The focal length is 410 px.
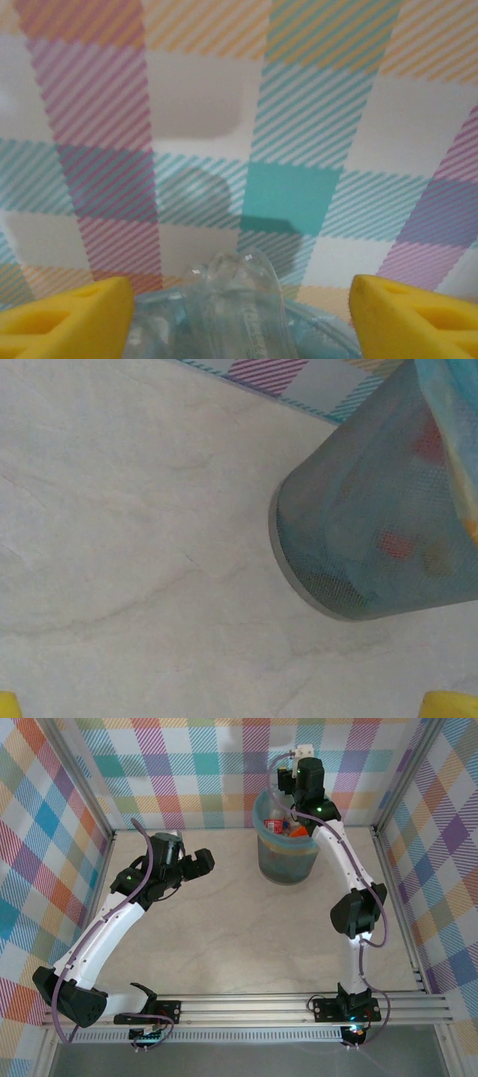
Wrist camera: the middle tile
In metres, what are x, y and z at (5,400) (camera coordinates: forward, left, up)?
(0.396, 0.230, 0.137)

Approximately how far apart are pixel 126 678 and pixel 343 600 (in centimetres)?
23.7

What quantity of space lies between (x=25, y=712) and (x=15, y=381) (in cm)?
31.9

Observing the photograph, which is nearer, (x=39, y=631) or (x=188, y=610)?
(x=39, y=631)

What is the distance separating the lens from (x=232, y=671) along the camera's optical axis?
0.406m

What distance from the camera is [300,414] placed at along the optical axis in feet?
1.974

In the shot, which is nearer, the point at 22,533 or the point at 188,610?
the point at 22,533

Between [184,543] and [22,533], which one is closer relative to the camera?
[22,533]

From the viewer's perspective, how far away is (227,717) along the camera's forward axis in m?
0.386

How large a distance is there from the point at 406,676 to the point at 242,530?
279 millimetres

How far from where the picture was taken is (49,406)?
417mm

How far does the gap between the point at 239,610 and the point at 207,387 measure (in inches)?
11.37

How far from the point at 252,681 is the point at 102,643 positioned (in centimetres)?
15.6

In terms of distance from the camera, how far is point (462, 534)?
1.008 feet

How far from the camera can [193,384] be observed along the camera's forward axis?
0.523m

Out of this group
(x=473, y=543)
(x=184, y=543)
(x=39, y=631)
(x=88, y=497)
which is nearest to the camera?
(x=473, y=543)

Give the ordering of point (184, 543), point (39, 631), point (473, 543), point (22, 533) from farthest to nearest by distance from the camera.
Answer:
point (184, 543) → point (22, 533) → point (39, 631) → point (473, 543)

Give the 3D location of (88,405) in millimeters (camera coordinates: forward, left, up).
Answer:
(439, 163, 144)

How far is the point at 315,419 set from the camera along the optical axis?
613mm

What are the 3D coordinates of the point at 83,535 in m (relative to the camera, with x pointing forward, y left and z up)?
(0.385, 0.148, 0.002)

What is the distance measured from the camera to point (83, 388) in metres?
0.444

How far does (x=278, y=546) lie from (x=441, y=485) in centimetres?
20.6

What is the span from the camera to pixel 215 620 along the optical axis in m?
0.418
